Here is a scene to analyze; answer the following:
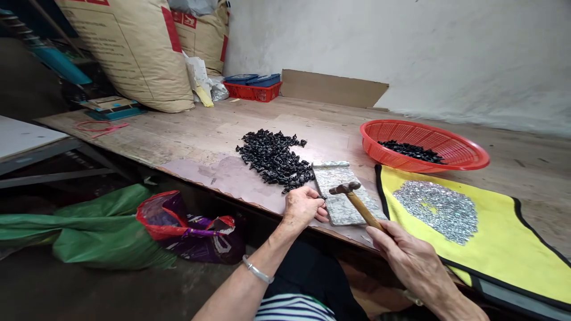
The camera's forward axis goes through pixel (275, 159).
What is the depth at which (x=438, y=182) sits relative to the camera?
15.02 inches

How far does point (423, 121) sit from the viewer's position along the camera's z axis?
0.785 metres

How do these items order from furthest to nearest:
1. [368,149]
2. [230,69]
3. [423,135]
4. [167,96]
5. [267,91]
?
[230,69], [267,91], [167,96], [423,135], [368,149]

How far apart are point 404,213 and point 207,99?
100.9 cm

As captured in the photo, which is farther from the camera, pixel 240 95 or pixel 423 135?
pixel 240 95

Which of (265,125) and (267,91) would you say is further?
(267,91)

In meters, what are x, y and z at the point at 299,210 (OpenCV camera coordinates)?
(0.041, 0.116, 0.242)

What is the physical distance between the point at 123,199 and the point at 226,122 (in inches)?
28.12

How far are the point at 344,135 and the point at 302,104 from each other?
47.0 cm

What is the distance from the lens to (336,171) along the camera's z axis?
394 millimetres

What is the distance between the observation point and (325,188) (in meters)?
0.343

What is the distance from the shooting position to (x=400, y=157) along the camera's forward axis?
34.8cm

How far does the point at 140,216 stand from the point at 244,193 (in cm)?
36.2

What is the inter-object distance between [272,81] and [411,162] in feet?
2.653

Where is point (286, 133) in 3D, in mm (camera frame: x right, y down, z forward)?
(48, -141, 566)

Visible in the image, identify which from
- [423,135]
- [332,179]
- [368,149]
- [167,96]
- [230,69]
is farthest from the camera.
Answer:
[230,69]

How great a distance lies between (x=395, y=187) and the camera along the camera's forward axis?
0.364 meters

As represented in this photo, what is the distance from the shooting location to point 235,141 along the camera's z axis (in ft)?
1.685

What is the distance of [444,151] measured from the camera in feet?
1.476

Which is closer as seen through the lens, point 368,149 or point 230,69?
point 368,149

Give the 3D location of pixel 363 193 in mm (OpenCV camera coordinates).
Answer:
(211, 106, 336)

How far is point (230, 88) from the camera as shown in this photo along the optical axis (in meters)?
0.879

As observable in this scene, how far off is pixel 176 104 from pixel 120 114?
9.74 inches
